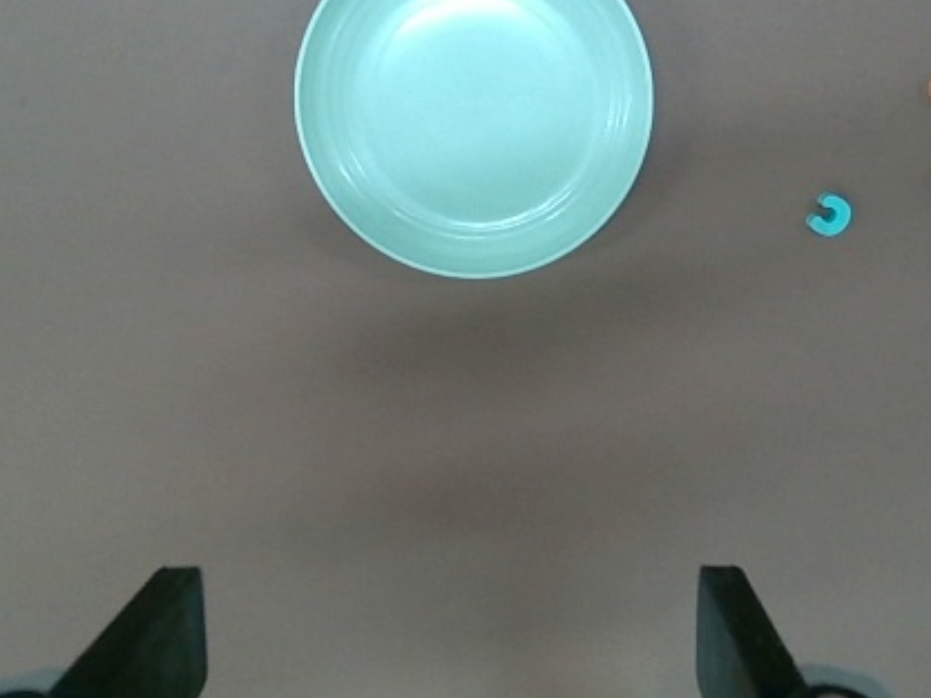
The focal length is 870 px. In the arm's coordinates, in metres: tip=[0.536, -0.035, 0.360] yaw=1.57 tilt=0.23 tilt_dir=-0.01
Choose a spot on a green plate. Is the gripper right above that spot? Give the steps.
Green plate: pixel (478, 83)
Where the gripper would land: (489, 175)
Offset right in the image: about -0.004 m
Offset up in the image: about 0.053 m
Image right, in the arm's axes = (cos(yaw), sin(yaw)) = (cos(1.57), sin(1.57)) = (0.001, 1.000)
Image up, in the arm's axes = (-sin(yaw), cos(yaw)) = (-1.000, 0.001)
Move = offset right * image right + offset up * image up = -0.004 * (0.001, 1.000) + 0.053 * (-1.000, 0.001) = (-0.053, -0.004) m
Target = tip + move = (0.536, -0.035) + (-0.053, -0.004) = (0.483, -0.039) m
Distance to move = sqrt((-0.053)^2 + (-0.004)^2) = 0.053 m
Lined up (within 0.02 m)? 0.053 >= 0.02, so no
